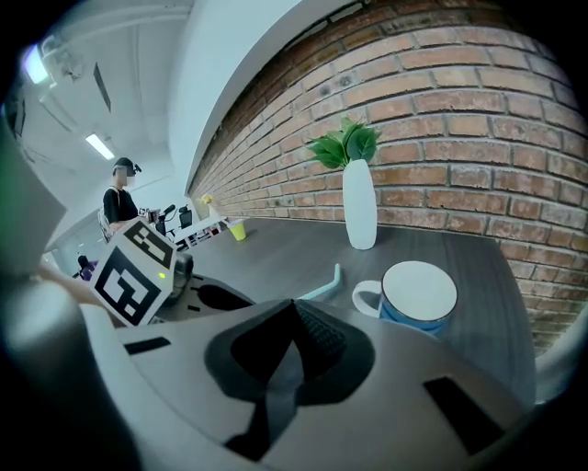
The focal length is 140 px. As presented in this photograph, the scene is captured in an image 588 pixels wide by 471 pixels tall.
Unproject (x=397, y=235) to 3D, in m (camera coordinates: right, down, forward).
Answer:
(0.285, 0.008, 0.330)

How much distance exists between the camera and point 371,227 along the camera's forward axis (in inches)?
11.52

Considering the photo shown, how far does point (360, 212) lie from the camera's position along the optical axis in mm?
286

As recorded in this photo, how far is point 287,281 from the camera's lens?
0.987 ft

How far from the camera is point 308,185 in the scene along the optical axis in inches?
21.00

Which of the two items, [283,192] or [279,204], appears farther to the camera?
[279,204]

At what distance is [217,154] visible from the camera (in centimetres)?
98.2

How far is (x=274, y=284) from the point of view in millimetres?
299

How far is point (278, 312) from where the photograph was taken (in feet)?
0.29

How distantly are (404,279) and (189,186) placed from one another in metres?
3.51

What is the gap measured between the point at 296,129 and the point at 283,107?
0.376 ft

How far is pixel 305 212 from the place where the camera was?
61.0cm

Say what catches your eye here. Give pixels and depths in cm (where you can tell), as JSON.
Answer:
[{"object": "straw", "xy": [324, 288], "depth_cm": 24.4}, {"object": "person", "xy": [120, 197]}, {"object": "cup", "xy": [419, 295]}]

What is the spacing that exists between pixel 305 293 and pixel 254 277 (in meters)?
0.16

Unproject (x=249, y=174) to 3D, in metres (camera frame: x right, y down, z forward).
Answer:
(-0.271, -0.352, 0.786)

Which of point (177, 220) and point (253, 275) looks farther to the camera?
point (177, 220)

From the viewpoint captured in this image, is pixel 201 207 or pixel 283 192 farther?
pixel 201 207

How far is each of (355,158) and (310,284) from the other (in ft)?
0.91
